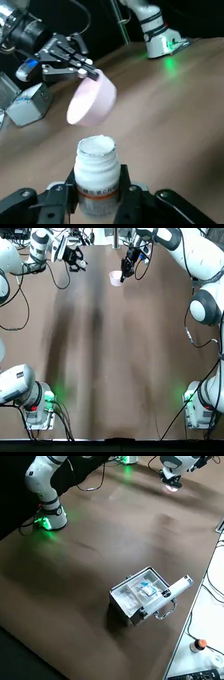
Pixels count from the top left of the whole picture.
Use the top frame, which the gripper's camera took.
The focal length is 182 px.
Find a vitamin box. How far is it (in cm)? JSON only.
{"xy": [97, 173], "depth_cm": 11.8}
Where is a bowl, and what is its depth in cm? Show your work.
Position in the image: (92, 100)
Edge pixels: (80, 125), (105, 75)
Size in pixels = √((105 − 80)² + (125 − 75)²) = 56 px
True size ≈ 10.2 cm
Distance = focal length × true size / size in pixels = 182 × 10.2 / 56 = 33.1 cm
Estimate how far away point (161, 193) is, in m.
0.10
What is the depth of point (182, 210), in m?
0.09
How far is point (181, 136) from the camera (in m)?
0.45
